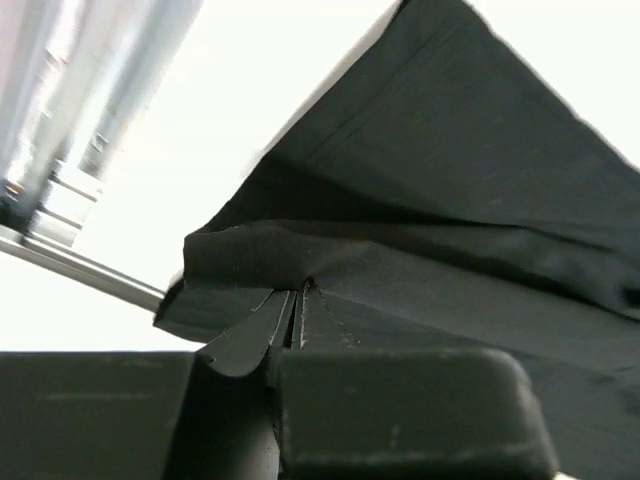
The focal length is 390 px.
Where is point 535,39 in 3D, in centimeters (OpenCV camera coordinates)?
(8.9, -8.1, 15.4)

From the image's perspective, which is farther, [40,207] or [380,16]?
[40,207]

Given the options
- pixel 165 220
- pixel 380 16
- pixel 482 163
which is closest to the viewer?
pixel 380 16

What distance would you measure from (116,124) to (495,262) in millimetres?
216

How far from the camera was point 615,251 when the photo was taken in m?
0.22

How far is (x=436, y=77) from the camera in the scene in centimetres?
16.6

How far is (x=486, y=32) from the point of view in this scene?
0.15 m

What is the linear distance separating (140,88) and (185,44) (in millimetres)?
41

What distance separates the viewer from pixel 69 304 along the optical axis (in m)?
0.28

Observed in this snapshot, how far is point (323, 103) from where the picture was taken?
0.17m

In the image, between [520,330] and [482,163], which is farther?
[520,330]

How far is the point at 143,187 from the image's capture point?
8.22 inches

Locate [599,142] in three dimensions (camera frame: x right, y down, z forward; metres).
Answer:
(0.135, -0.048, 0.183)

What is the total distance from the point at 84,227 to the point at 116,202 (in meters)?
0.03

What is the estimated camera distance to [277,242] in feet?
0.48

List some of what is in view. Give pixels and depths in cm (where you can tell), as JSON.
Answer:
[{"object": "metal rail", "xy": [60, 130]}, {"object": "trousers", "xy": [450, 200], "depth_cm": 20.4}]

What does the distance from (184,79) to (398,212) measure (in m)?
0.12

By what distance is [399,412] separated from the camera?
0.03 metres
